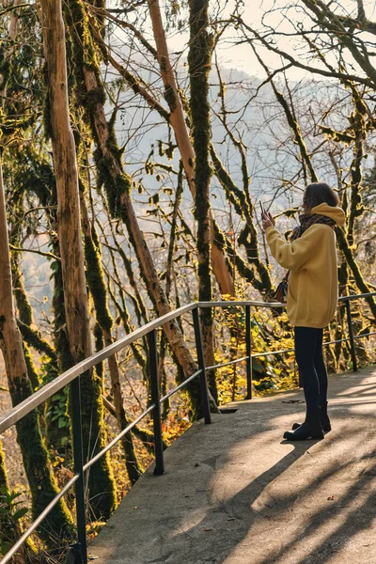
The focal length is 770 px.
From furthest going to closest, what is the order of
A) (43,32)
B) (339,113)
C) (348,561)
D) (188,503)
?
1. (339,113)
2. (43,32)
3. (188,503)
4. (348,561)

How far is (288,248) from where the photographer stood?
18.2ft

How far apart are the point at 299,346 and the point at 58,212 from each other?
5019 mm

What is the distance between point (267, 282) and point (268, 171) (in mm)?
5983

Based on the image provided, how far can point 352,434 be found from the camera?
602 centimetres

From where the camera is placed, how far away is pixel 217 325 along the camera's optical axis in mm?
15430

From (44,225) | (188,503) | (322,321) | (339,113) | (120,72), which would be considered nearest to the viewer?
(188,503)

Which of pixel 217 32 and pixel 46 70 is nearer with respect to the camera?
pixel 46 70

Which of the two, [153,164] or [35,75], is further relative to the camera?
[153,164]

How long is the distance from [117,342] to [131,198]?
6240mm

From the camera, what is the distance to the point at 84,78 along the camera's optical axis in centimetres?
1079

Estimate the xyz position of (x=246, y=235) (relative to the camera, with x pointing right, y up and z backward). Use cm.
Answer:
(140, 111, -1827)

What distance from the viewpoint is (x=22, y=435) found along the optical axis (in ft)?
34.7

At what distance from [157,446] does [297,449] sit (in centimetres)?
108

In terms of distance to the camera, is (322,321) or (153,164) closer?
(322,321)

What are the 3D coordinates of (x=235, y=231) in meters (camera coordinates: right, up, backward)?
(1.11, 1.18, -17.92)

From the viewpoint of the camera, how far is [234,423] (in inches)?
270

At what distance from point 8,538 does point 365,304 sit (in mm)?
12594

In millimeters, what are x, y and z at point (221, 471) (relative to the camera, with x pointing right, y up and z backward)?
(232, -1319, -5332)

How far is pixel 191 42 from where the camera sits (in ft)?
37.6

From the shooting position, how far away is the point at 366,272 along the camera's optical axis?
24281 mm

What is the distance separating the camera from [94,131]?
10.9 metres

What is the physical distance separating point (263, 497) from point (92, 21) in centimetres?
901
